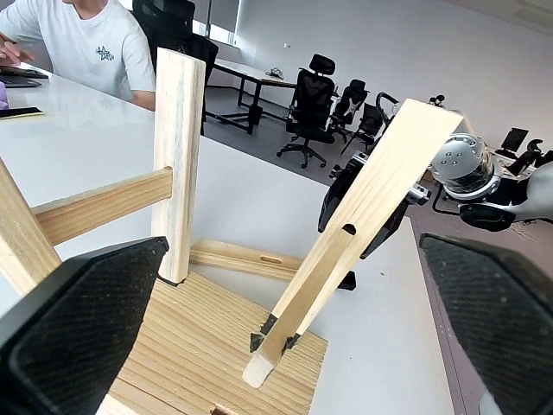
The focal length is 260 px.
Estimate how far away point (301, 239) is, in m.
0.471
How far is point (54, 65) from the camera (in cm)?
92.1
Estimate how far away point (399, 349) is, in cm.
32.7
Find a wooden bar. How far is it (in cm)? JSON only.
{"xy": [66, 218], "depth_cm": 16.6}
